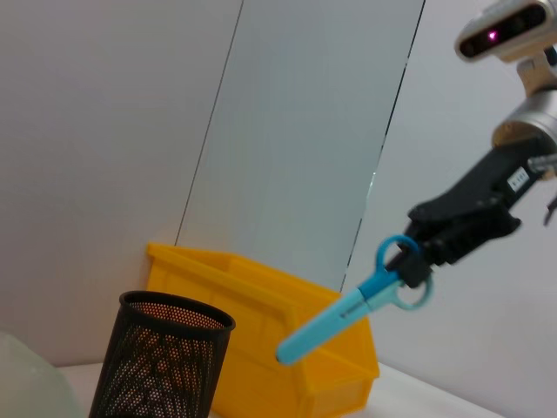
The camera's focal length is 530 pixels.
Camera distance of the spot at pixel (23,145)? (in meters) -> 0.408
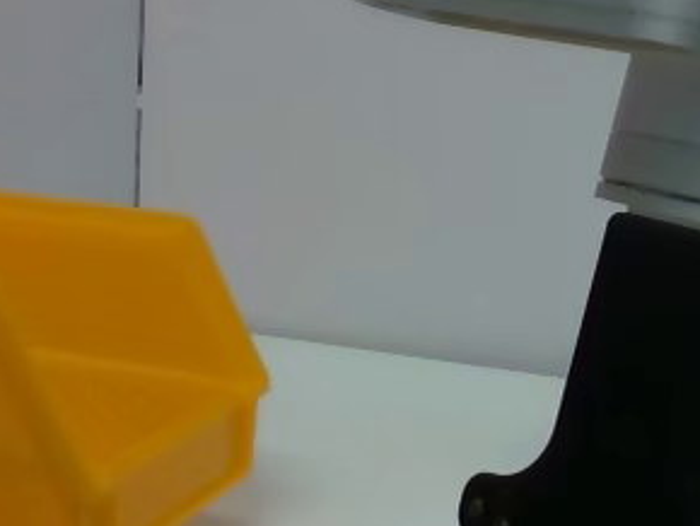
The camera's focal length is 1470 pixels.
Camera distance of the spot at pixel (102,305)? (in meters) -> 0.563
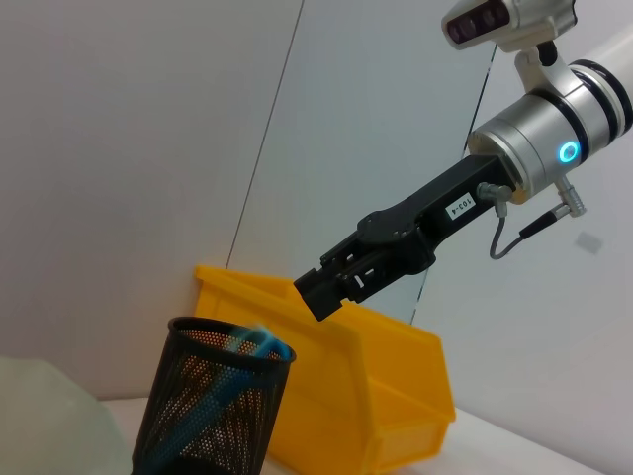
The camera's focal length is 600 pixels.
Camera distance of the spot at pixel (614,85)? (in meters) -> 0.366
